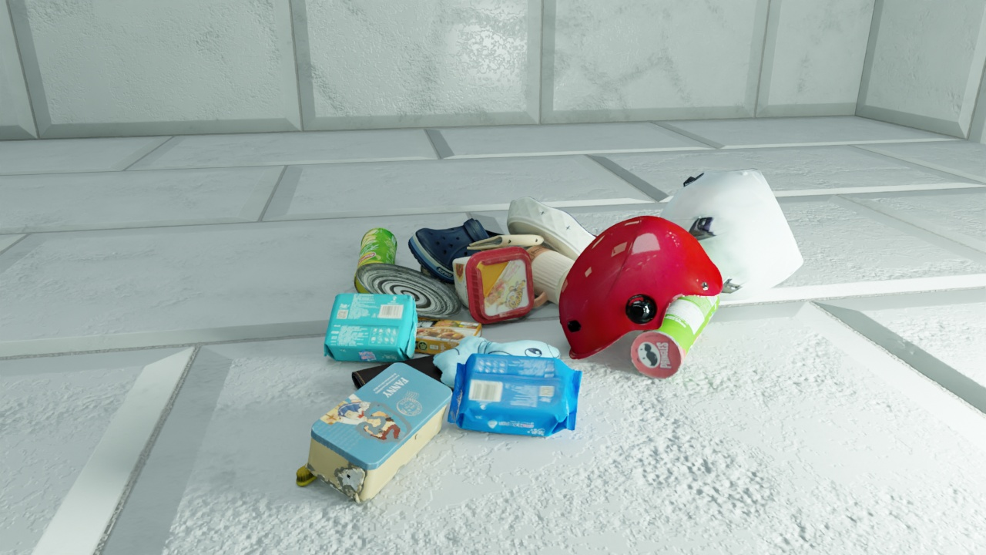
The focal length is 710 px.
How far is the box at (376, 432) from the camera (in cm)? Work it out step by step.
Opposite edges: (323, 480), (428, 375)
Physical size across the view ~ 16.5 cm
Size in pixels = sqrt((428 - 323)**2 + (480 - 375)**2) = 148 px
Depth = focal length * physical size / size in pixels = 710 * 16.5 / 148 = 79.2 cm
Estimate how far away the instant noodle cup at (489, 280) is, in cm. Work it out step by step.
Opposite edges: (455, 285), (533, 285)
Physical size across the view ~ 13.0 cm
Size in pixels = 533 - 455 = 78 px
Depth = focal length * physical size / size in pixels = 710 * 13.0 / 78 = 118.3 cm
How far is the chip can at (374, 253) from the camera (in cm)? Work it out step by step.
Opposite edges: (379, 227), (368, 292)
Physical size across the view ~ 12.1 cm
Size in pixels = sqrt((379 - 368)**2 + (292 - 227)**2) = 66 px
Depth = focal length * physical size / size in pixels = 710 * 12.1 / 66 = 130.2 cm
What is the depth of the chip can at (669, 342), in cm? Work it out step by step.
Opposite edges: (696, 296), (645, 375)
Physical size across the view ~ 14.0 cm
Size in pixels = sqrt((696 - 645)**2 + (375 - 296)**2) = 94 px
Depth = focal length * physical size / size in pixels = 710 * 14.0 / 94 = 105.7 cm
